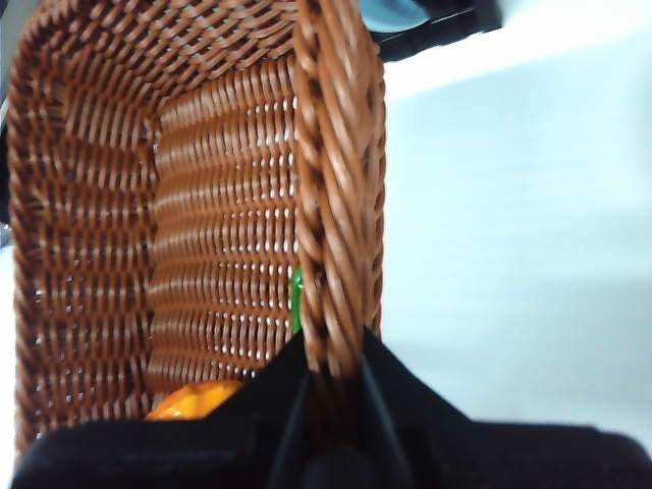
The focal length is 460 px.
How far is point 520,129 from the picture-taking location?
12.53 inches

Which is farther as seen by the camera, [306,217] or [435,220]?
[435,220]

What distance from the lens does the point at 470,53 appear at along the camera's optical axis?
367 millimetres

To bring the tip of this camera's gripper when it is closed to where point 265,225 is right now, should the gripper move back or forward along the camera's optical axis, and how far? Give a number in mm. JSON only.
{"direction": "forward", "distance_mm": 76}

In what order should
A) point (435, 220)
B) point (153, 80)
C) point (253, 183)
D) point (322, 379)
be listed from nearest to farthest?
point (322, 379)
point (253, 183)
point (153, 80)
point (435, 220)

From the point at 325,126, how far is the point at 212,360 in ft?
0.508

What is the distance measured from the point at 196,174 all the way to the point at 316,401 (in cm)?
17.0

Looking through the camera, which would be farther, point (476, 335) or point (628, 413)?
point (476, 335)

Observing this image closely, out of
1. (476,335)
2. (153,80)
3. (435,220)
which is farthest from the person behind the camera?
(435,220)

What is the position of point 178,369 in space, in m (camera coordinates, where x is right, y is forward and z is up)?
(-0.080, 0.238, -0.065)

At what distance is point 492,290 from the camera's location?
0.289 metres

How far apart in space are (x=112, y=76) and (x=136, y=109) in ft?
0.072

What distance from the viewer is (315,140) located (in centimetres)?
10.8

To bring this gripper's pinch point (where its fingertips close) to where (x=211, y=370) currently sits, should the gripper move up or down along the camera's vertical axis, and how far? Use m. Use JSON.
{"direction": "down", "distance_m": 0.036}

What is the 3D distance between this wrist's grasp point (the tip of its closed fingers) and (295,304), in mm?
57

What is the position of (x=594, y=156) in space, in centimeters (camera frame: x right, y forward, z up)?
(16.0, 28.3, 5.3)

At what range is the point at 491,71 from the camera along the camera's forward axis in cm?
34.9

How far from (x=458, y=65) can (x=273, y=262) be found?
25.7 cm

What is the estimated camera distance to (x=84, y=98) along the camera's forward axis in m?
0.237

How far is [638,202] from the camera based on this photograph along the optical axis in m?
0.261

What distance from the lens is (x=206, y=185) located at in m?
0.235

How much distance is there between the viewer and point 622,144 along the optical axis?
27.6cm

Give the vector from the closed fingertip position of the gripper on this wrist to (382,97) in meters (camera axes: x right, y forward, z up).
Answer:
(0.015, 0.006, 0.070)

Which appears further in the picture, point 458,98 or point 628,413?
point 458,98

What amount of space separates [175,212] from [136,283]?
1.84 inches

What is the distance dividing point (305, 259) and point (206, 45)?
5.97 inches

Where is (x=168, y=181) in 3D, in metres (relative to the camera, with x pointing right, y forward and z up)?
(-0.091, 0.254, 0.034)
